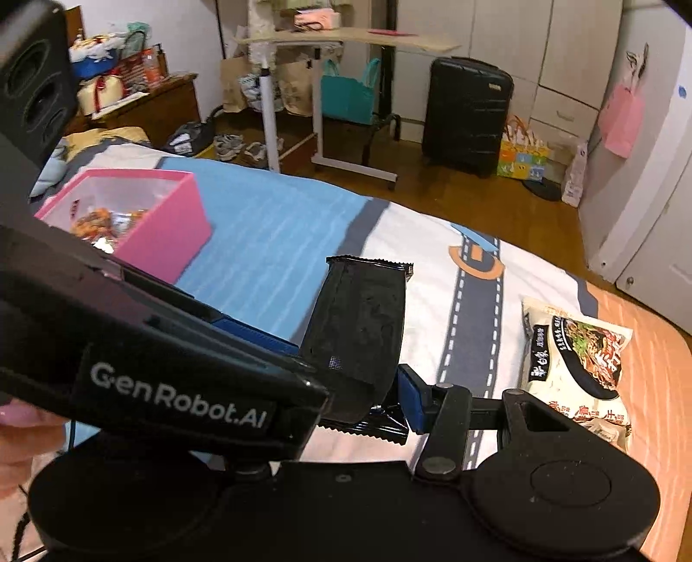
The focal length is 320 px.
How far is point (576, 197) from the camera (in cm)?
124.3
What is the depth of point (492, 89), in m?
1.004
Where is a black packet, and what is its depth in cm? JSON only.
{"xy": [351, 342], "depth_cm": 15.4}
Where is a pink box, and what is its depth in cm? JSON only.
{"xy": [171, 233], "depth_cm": 35.6}
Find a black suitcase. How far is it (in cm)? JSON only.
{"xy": [469, 94], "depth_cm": 106.9}
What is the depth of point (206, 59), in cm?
129.5
